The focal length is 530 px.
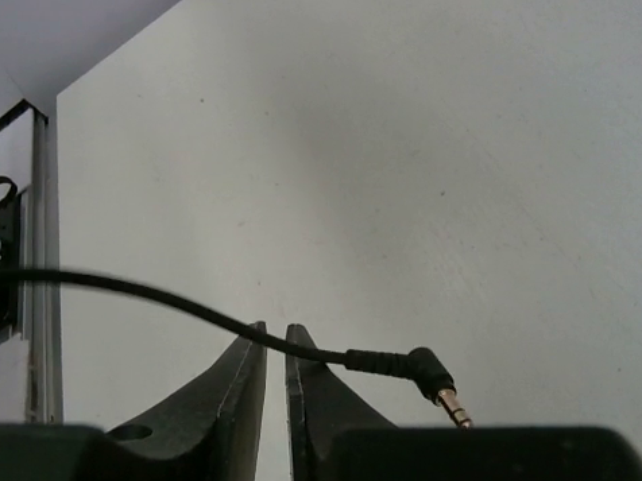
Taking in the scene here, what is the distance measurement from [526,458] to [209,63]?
0.636 meters

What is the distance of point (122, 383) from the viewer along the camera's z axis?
0.409 m

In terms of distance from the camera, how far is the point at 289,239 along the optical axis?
41.4 centimetres

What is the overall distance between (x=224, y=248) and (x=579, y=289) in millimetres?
267

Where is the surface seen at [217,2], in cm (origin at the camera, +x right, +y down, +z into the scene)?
(-13.3, -30.5, 69.0)

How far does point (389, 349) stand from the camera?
33.1 centimetres

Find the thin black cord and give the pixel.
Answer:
[136,294]

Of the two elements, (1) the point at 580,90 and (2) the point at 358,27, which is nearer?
(1) the point at 580,90

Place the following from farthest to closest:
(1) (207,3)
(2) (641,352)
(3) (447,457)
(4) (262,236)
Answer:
(1) (207,3)
(4) (262,236)
(2) (641,352)
(3) (447,457)

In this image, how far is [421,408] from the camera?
29.9 centimetres

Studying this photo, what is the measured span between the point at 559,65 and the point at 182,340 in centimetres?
34.4

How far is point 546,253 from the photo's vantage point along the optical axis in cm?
31.7

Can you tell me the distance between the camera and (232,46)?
2.004ft

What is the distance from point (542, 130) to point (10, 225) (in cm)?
57.8

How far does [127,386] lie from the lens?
405mm

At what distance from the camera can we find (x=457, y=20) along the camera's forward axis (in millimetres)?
463

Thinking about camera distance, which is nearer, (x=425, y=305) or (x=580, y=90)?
(x=425, y=305)

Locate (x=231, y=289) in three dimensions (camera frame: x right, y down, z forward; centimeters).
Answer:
(-7.1, 3.8, 41.2)
